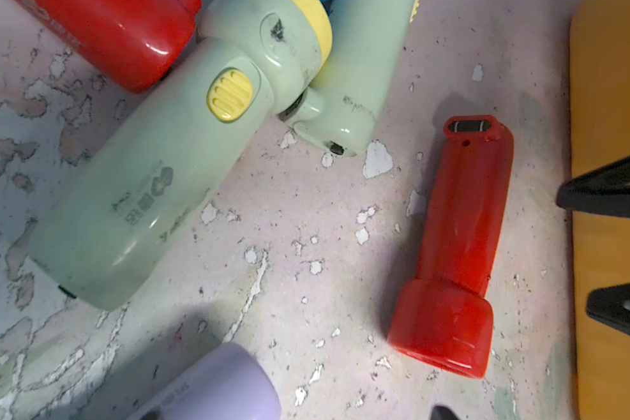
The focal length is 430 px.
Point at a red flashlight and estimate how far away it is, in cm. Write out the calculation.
Pixel: (444, 312)
Endpoints: (433, 365), (499, 122)
Size in the image = √((499 - 433)² + (365 - 122)²) = 252 px
Physical size ≈ 11.6 cm
Depth = focal length × physical size / size in the image = 430 × 11.6 / 252 = 19.8 cm
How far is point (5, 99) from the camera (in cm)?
14.2
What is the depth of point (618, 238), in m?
0.273
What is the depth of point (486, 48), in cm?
27.3
